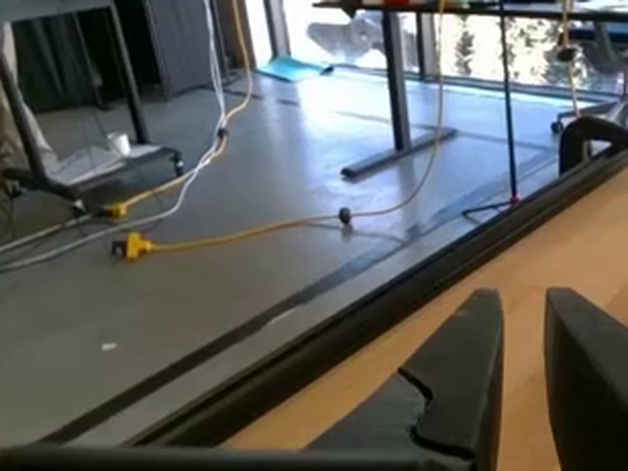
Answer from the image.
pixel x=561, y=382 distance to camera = 8.5 centimetres
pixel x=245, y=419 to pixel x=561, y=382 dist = 31.3 centimetres
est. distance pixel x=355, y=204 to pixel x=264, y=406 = 231.7 centimetres
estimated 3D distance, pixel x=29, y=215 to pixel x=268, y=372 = 290.9 centimetres
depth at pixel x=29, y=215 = 306.6 centimetres
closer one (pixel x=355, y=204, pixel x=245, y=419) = pixel x=245, y=419
